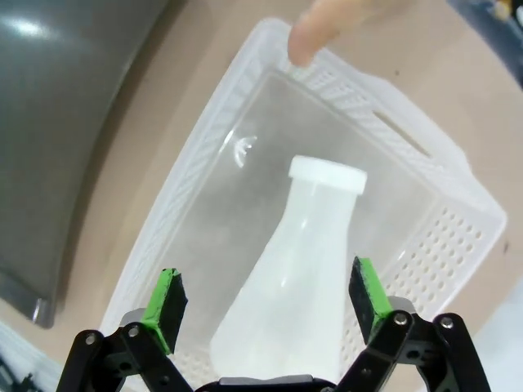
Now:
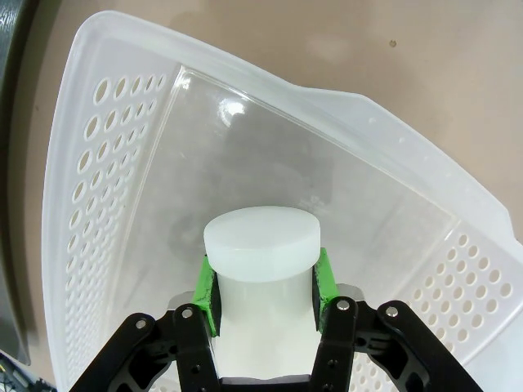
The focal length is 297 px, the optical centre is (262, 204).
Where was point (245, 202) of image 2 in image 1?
hidden
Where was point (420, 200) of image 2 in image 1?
[412, 179]
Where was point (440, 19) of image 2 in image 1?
[426, 59]
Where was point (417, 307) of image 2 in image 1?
[414, 264]
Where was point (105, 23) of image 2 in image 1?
[275, 28]
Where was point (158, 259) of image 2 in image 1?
[222, 210]
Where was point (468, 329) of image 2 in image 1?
[455, 266]
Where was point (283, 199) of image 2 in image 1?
hidden
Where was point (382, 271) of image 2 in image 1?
[387, 235]
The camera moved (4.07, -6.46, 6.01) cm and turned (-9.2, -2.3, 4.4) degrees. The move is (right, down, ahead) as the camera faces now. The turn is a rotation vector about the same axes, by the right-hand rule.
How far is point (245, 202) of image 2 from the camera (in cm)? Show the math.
Same point in image 1: hidden, so can't triangulate
Depth: about 15.7 cm
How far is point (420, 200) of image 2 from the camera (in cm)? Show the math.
Same point in image 1: (412, 179)
Lens distortion: too large to triangulate
Depth: about 15.7 cm
